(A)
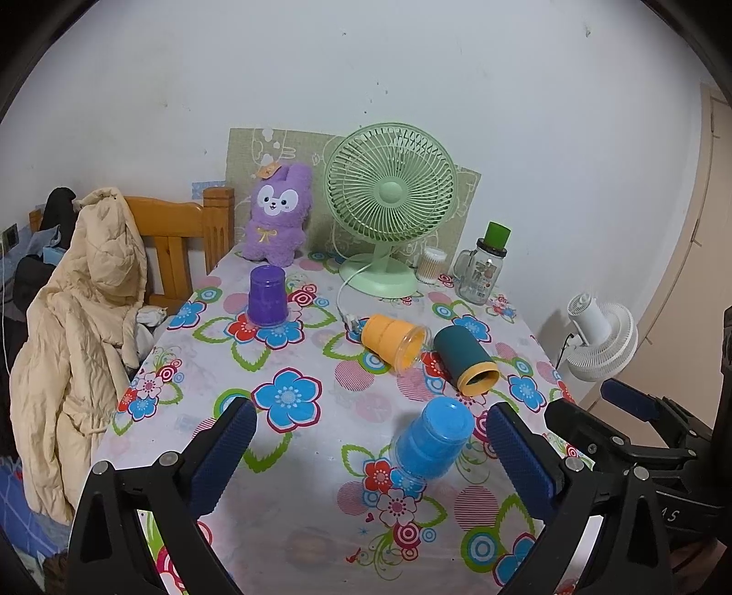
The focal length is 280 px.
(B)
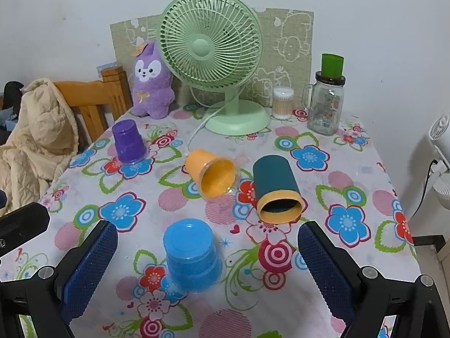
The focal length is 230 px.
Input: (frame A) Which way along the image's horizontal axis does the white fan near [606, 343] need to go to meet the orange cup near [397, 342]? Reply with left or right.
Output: left
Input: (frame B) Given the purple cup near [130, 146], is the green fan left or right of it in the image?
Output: right
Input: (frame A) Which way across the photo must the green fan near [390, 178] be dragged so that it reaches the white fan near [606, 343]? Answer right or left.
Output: right
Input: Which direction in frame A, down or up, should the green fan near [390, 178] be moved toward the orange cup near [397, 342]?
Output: down
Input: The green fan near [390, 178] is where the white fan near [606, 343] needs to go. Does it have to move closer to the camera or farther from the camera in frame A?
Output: closer
